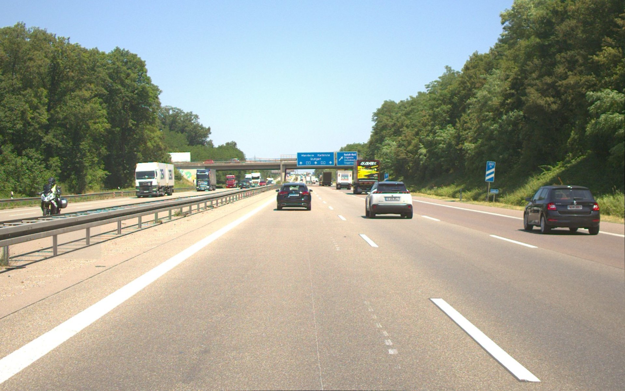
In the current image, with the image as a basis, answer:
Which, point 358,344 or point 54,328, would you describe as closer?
point 358,344

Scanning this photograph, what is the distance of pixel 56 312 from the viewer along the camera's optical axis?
12794 millimetres

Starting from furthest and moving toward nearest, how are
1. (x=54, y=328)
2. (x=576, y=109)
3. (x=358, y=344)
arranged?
(x=576, y=109), (x=54, y=328), (x=358, y=344)

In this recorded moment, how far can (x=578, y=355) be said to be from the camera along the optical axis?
10.0m

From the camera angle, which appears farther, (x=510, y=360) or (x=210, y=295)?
(x=210, y=295)

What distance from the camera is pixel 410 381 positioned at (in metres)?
8.59

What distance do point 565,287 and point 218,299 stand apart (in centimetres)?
529

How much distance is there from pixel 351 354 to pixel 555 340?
7.37 feet

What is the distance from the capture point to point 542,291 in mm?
15662

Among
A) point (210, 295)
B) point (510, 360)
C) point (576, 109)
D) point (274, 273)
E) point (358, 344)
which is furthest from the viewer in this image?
point (576, 109)

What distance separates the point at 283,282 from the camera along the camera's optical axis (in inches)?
659

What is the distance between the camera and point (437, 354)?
9933 mm

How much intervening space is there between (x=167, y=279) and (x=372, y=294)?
12.0ft

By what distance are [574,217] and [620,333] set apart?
20.4 meters

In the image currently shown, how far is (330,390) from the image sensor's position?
26.4ft

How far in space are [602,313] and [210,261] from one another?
9.25 metres

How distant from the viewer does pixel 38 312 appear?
12709 millimetres

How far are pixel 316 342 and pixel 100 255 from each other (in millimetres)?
12173

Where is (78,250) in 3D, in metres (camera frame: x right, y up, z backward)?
(-4.91, -1.24, -23.62)

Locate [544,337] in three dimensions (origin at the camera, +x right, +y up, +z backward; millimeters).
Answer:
(2293, -1423, -10937)

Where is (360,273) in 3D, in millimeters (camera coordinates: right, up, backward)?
(830, -1329, -18309)

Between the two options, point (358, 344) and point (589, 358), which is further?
point (358, 344)

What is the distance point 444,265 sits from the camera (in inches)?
797
